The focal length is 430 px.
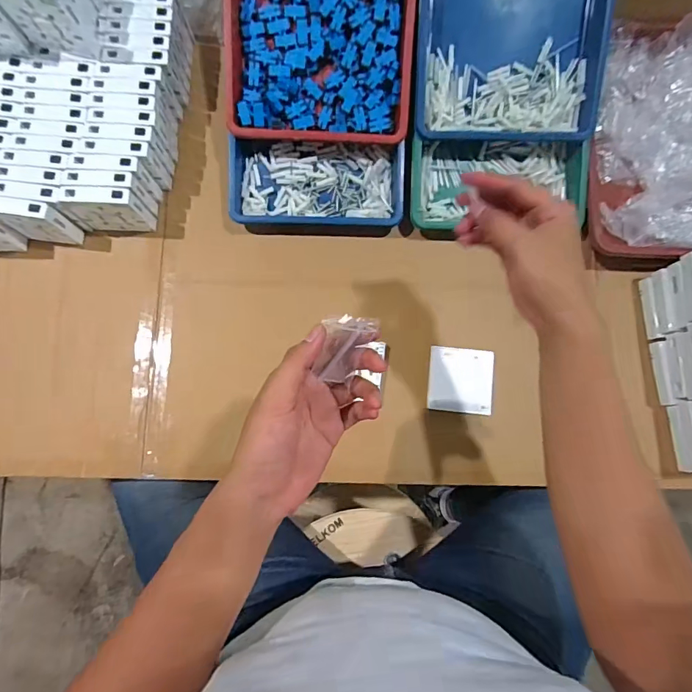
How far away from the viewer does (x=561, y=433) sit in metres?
0.386

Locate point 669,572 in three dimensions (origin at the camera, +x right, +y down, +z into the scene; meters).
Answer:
(0.241, 0.169, 0.323)

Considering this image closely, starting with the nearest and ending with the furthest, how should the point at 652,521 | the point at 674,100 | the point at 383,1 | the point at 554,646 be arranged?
the point at 652,521 < the point at 554,646 < the point at 383,1 < the point at 674,100

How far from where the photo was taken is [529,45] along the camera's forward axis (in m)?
0.570

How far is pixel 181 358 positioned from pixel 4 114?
374mm

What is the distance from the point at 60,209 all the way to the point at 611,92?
778mm

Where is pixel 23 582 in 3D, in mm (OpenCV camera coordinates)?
(-893, 657, 1202)

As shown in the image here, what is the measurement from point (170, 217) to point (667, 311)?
69.0 cm

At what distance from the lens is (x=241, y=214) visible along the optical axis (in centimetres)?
59.7

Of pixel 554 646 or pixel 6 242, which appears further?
pixel 6 242

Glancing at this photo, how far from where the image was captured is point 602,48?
1.768 feet

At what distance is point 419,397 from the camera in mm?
586

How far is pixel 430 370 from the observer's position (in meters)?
0.594

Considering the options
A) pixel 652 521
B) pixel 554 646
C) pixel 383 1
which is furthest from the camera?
pixel 383 1

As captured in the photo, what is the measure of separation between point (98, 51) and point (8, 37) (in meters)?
0.099

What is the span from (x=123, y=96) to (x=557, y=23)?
568 millimetres

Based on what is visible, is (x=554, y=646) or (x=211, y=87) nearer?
(x=554, y=646)

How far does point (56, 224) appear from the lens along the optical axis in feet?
1.802

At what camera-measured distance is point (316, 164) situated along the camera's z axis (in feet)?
2.000

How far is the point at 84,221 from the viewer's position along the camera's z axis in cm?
58.7

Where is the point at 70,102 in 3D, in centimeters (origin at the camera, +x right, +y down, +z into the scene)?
(-35.0, -30.9, 55.0)

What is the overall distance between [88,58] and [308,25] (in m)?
0.286
